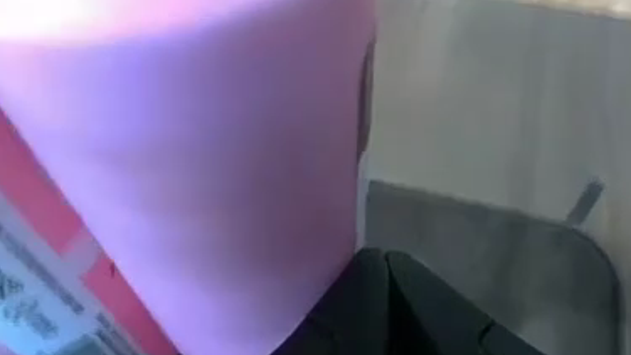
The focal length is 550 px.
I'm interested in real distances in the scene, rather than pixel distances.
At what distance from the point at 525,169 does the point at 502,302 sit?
0.06 meters

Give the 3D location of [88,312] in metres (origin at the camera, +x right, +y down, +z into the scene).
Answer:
(-0.046, 0.027, 0.110)

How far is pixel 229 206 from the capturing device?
0.07 m

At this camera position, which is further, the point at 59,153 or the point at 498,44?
the point at 498,44

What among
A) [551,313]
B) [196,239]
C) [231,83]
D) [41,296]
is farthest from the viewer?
[551,313]

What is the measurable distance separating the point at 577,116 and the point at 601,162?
0.03m

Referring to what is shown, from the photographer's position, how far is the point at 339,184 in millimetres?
80

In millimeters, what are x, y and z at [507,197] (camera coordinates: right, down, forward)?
(71, 8, 200)

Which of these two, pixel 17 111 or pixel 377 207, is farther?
pixel 377 207

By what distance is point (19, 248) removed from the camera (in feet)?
0.29

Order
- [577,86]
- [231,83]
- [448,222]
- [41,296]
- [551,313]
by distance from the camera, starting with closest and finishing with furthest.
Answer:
[231,83]
[41,296]
[551,313]
[448,222]
[577,86]

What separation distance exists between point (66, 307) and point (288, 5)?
8.0 cm

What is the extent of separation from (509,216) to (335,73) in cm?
15.0

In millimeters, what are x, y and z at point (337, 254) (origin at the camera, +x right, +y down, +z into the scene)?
(4, 13, 93)

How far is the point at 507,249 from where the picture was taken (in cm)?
18.7

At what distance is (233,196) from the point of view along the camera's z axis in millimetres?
68

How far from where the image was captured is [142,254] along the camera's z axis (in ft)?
0.27

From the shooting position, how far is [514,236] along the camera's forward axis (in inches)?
7.48

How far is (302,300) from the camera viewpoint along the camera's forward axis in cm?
9.4

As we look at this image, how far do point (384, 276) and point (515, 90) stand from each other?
171mm

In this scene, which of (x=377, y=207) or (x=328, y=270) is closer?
(x=328, y=270)

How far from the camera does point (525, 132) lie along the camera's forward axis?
0.22 meters

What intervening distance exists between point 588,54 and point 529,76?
3.3 cm
